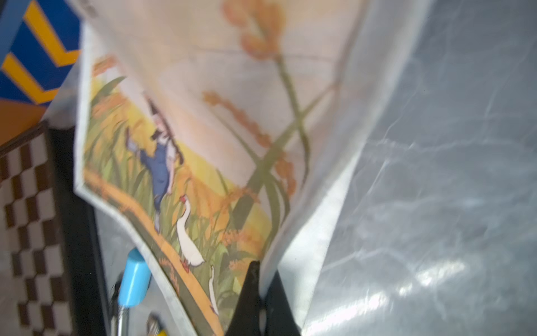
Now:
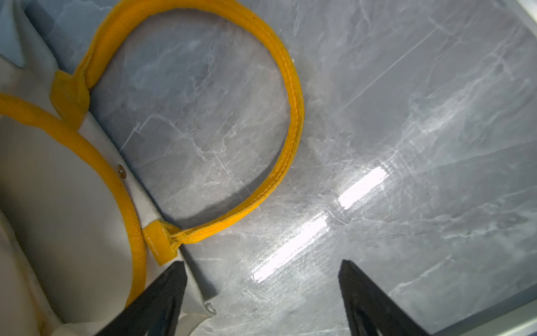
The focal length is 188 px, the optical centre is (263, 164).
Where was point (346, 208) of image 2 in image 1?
out of view
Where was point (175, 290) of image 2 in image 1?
on the gripper
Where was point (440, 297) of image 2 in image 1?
out of view
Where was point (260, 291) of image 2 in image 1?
out of view
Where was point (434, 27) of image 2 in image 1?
out of view
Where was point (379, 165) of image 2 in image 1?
out of view
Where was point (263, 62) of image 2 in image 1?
out of view
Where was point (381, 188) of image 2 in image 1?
out of view
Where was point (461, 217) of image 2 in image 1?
out of view
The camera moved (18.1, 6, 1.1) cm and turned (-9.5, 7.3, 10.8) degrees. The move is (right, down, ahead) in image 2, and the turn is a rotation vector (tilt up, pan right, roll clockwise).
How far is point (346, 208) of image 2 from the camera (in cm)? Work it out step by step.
Same point in image 1: out of view, so can't triangulate
Estimated depth ≈ 14.7 cm
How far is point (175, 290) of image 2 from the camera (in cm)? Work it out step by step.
Same point in image 1: it moves with the camera, so can't triangulate
Estimated depth ≈ 8.3 cm
